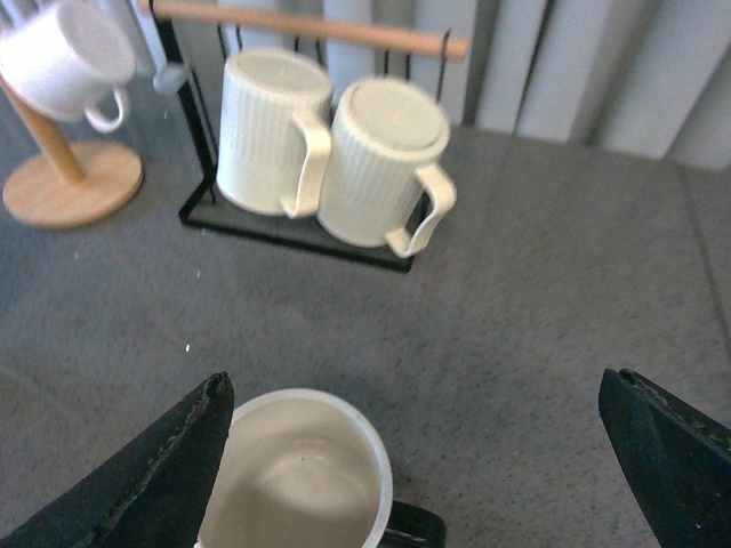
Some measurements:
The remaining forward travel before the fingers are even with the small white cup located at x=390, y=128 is 22 cm.
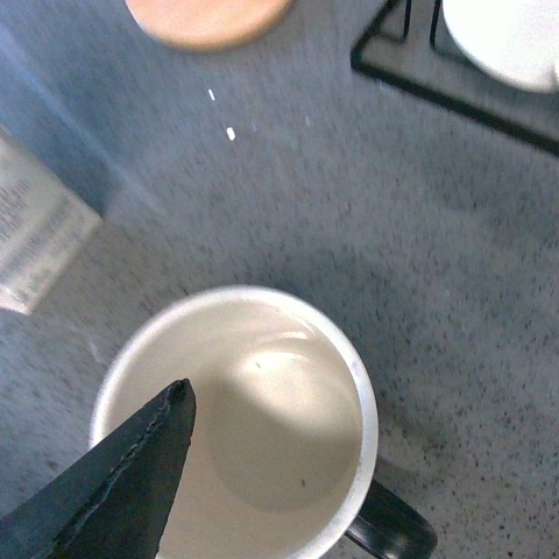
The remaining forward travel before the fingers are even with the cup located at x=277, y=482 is 7 cm.
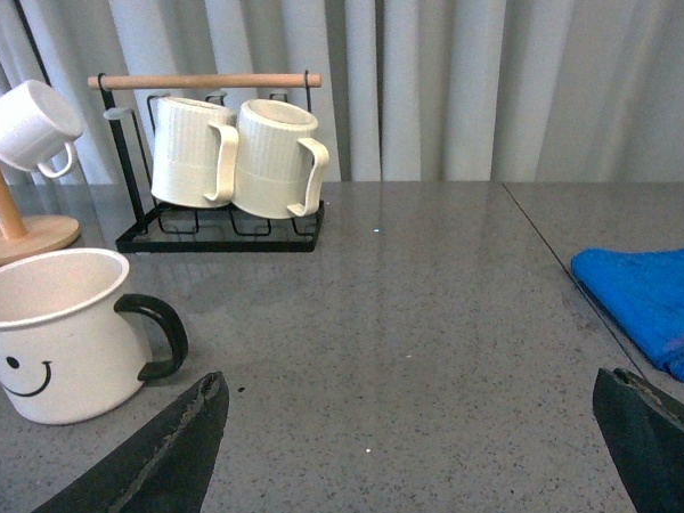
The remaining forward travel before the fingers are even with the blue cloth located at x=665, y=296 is 25 cm.
